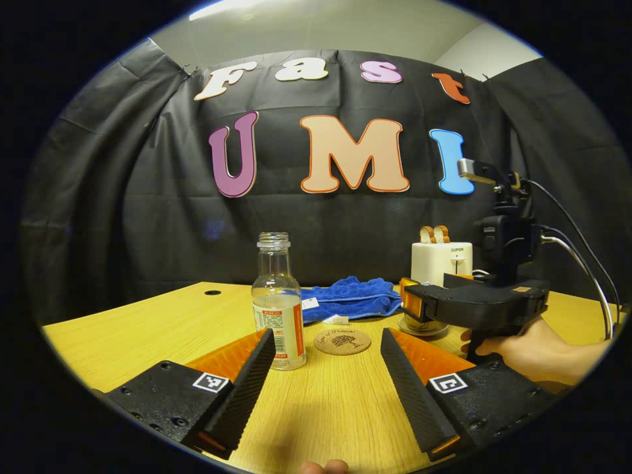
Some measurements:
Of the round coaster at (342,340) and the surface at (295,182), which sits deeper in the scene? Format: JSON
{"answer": "surface at (295,182)"}
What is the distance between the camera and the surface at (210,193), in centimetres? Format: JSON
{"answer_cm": 67.7}
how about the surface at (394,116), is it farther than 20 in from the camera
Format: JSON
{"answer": true}
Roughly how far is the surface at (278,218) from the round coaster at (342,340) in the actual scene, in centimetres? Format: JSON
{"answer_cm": 47.0}
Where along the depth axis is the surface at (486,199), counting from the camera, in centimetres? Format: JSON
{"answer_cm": 56.8}
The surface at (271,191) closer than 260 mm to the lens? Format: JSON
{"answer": false}
